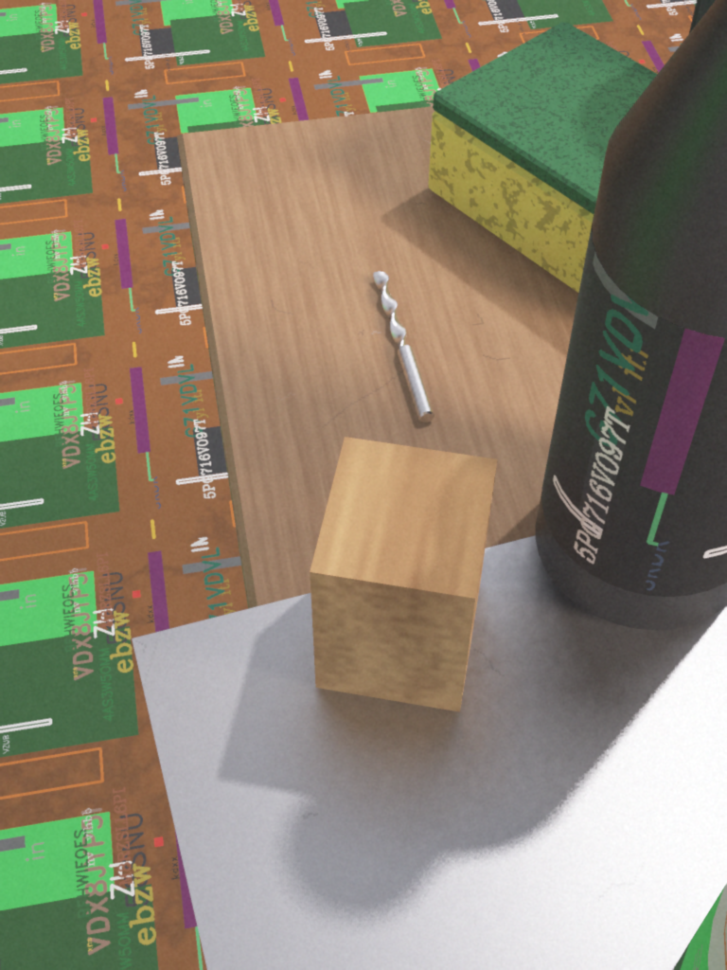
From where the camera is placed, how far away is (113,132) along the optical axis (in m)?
1.408

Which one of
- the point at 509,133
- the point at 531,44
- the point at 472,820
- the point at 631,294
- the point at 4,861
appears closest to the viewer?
the point at 631,294

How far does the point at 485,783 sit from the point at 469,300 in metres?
0.156

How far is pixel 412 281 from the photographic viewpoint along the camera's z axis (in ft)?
1.270

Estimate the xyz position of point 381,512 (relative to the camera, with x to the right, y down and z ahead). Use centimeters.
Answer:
(0.4, 0.6, 27.0)

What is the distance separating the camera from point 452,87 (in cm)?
38.6

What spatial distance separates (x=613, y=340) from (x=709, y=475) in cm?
3.7

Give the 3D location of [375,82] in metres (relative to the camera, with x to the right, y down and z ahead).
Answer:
(0.014, -0.463, 1.466)

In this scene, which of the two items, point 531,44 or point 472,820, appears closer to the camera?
point 472,820

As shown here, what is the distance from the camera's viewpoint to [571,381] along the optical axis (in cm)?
27.3

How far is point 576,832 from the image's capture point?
10.93 inches

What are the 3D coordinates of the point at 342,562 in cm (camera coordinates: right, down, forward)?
(-0.4, 1.6, 26.2)

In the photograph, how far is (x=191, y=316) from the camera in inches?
48.47

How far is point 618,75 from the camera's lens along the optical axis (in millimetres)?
390

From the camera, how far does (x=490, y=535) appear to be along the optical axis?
0.329m

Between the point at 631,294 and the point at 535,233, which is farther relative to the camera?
the point at 535,233

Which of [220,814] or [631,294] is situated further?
[220,814]

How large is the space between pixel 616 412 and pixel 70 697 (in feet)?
2.590

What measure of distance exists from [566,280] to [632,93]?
0.198 feet

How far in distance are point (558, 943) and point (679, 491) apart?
97 millimetres

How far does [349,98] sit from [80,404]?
0.524 m

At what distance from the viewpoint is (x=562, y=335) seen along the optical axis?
1.225 feet

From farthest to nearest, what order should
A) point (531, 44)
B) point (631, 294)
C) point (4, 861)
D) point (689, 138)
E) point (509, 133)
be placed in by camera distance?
point (4, 861) > point (531, 44) > point (509, 133) > point (631, 294) > point (689, 138)
